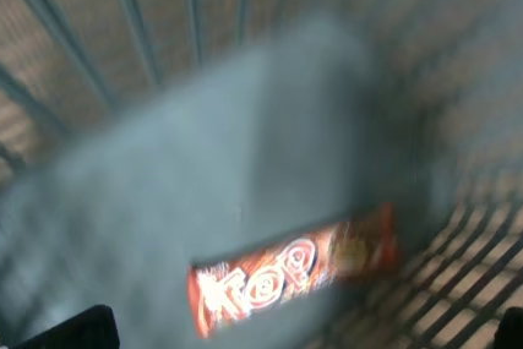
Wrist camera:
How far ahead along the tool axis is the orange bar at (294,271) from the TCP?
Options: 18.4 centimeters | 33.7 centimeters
18.4 centimeters
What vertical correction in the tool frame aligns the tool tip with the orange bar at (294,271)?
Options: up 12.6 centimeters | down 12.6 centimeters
down 12.6 centimeters
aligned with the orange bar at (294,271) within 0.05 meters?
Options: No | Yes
No
